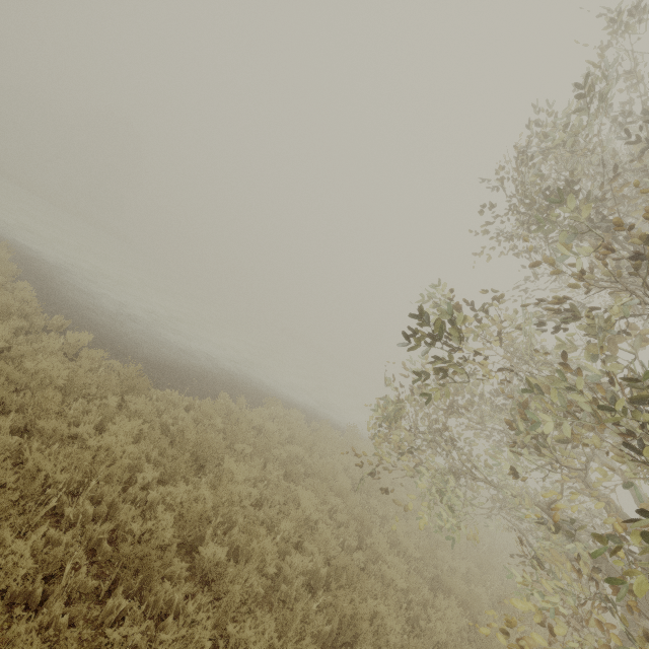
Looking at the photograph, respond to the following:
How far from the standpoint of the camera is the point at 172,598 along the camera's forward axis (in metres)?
3.86

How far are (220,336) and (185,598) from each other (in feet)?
66.4

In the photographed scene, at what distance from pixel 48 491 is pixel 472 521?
48.1ft

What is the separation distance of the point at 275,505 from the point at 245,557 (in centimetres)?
193

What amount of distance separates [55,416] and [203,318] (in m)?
22.3

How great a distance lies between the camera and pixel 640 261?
2889mm

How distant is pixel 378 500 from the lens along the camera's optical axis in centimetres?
977

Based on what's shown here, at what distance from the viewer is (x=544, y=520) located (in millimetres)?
4586

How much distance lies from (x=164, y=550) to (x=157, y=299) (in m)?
21.1

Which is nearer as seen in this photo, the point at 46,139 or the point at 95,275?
the point at 95,275

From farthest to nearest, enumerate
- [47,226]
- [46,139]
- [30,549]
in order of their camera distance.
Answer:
[46,139]
[47,226]
[30,549]

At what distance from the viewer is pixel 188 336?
17.3 m

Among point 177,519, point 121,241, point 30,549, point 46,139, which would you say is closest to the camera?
point 30,549

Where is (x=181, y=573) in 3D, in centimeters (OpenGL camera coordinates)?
(-186, -323, -421)

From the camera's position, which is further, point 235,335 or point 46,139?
point 46,139

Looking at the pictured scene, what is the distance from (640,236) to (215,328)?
25509 millimetres

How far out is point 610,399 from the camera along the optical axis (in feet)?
8.33

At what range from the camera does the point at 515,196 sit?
551 cm

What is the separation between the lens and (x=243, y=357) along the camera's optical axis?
2056cm

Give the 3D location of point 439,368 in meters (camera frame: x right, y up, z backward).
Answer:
(1.49, -0.57, -4.19)

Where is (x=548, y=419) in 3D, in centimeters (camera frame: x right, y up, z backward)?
(219, -93, -318)

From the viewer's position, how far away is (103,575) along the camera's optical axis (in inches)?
151

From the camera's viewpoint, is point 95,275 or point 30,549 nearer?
point 30,549
